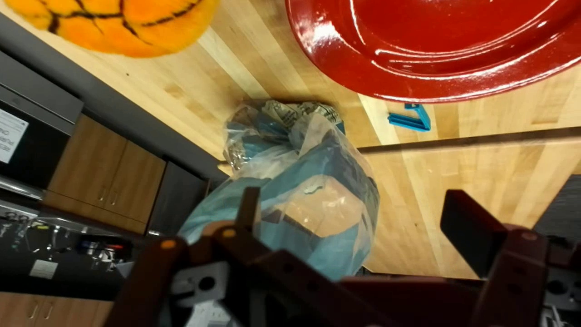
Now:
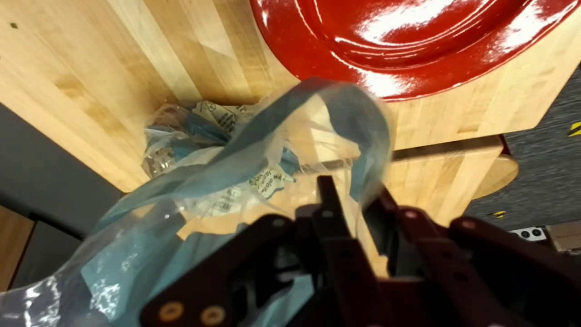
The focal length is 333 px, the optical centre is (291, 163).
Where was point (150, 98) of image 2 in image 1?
[231, 97]
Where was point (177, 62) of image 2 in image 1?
[248, 73]
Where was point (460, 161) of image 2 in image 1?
[541, 149]
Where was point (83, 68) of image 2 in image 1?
[181, 79]
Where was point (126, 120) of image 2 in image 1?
[215, 112]
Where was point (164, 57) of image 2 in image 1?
[237, 70]
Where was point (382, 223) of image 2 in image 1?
on the gripper
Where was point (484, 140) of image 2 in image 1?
[571, 130]
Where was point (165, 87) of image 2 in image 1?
[241, 90]
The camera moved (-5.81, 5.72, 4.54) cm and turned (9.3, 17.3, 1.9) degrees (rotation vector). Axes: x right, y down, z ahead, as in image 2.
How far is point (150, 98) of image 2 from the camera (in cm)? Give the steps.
Match in image 1: (231, 97)
Lens distortion: small
With the camera's turn undone = (231, 97) rotated by (-9.3, -17.3, -1.9) degrees = (118, 152)
Parallax in y = 152 − 98 = 54 px
Pixels from centre = 152 − 163 = -11 px
Depth = (focal length × move down − pixels from centre × move ahead) ÷ parallax = (333 × 5.72 − (-11) × 4.54) ÷ 54 = (1904.76 − (-49.94)) ÷ 54 = 1954.7 ÷ 54 = 36.2 cm
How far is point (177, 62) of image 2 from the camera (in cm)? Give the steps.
Match in image 1: (248, 73)
Lens distortion: small
With the camera's turn undone = (248, 73) rotated by (-9.3, -17.3, -1.9) degrees = (139, 127)
Parallax in y = 127 − 62 = 65 px
Pixels from centre = 127 − 163 = -36 px
Depth = (focal length × move down − pixels from centre × move ahead) ÷ parallax = (333 × 5.72 − (-36) × 4.54) ÷ 65 = (1904.76 − (-163.44)) ÷ 65 = 2068.2 ÷ 65 = 31.8 cm
